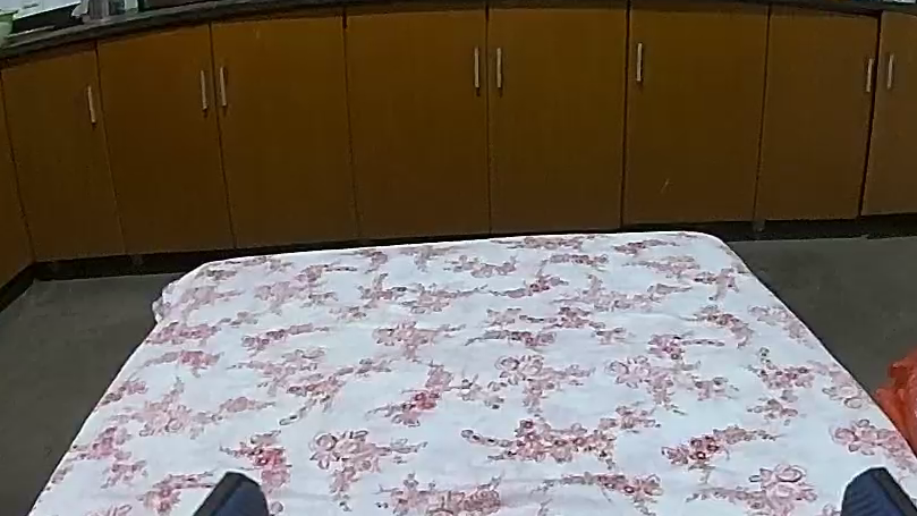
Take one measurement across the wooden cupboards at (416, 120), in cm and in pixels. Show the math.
Physical size ≈ 37.8 cm
Edge pixels: (349, 122), (487, 118)
Apparent size = sqrt((487 - 349)^2 + (122 - 118)^2) = 138 px
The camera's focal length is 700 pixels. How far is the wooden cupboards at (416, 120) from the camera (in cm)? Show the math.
Depth = focal length * physical size / apparent size = 700 * 37.8 / 138 = 191.7 cm
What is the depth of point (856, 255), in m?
2.048
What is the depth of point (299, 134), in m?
1.783
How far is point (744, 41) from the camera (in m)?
1.849
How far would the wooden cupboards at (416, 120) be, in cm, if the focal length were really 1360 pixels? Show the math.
Depth = focal length * physical size / apparent size = 1360 * 37.8 / 138 = 372.5 cm
